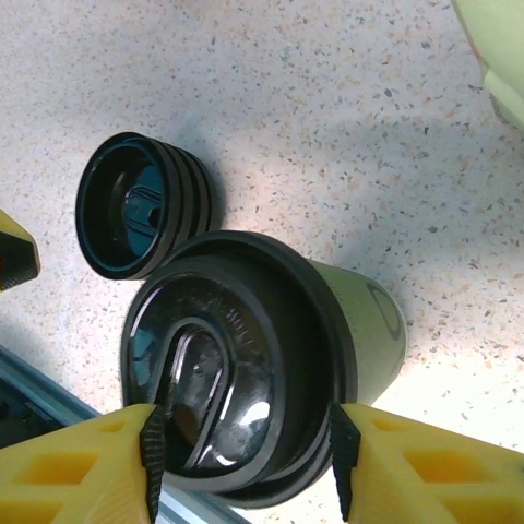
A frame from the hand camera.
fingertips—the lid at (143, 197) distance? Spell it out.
two hundred three millimetres

